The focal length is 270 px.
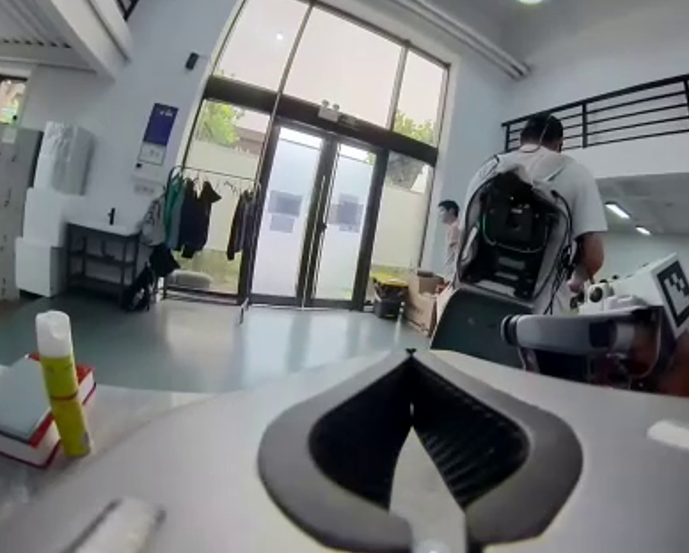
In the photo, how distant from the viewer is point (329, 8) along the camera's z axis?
280.0 centimetres

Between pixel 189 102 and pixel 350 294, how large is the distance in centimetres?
315.4

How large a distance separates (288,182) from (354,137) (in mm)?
1082

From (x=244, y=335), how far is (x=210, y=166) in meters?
1.990

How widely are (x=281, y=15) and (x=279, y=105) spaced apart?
1.473 meters

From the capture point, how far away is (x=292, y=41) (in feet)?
9.383

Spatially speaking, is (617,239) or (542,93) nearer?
(542,93)

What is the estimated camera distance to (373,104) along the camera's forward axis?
3370 mm

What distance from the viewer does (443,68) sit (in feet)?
11.497

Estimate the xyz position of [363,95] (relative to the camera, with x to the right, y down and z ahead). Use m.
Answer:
(0.172, -2.582, 3.300)

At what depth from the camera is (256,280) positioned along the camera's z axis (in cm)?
350.3

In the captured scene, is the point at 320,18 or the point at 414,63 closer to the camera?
the point at 320,18

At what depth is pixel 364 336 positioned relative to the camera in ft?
9.997

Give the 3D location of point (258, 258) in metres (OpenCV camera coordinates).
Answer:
(-1.091, -0.203, 3.451)

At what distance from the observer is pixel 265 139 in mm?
3095

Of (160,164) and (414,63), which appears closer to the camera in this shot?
(160,164)

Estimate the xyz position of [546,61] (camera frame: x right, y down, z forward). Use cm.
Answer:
(333.7, -359.8, 276.6)

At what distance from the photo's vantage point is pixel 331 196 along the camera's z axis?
3.514 meters

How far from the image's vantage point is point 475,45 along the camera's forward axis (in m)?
2.968

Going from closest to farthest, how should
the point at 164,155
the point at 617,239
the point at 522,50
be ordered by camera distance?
the point at 164,155, the point at 522,50, the point at 617,239

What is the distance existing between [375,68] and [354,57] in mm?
365

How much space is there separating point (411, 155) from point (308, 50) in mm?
2156

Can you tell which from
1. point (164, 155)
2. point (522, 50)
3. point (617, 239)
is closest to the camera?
point (164, 155)
